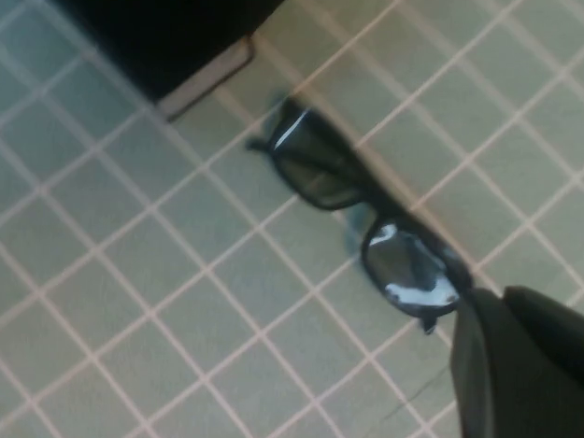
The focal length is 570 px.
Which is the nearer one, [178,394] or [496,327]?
[496,327]

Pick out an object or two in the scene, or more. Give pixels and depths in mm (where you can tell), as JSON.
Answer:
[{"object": "case", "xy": [167, 32], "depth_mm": 351}, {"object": "glasses", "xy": [380, 196]}]

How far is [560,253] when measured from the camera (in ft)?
1.153

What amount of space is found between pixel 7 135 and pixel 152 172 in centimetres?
9.5

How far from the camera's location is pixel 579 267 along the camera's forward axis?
0.350m

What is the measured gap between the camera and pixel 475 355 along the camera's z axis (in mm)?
103

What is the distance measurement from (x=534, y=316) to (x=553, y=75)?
1.054 ft

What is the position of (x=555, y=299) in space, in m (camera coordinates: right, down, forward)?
(0.159, 0.049, 0.346)

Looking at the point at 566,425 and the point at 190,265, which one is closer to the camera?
the point at 566,425

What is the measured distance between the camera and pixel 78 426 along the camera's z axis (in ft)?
1.081

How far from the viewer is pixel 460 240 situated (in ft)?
1.155

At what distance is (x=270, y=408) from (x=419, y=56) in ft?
0.798

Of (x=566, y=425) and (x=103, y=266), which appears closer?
(x=566, y=425)

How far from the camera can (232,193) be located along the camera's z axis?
35.5 centimetres

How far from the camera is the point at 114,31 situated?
13.89 inches

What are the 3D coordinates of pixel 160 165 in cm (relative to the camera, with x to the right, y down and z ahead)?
(-8.3, -3.4, 35.8)

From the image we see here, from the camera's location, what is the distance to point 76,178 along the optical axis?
0.355 meters

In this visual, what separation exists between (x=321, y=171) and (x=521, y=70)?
0.488 feet
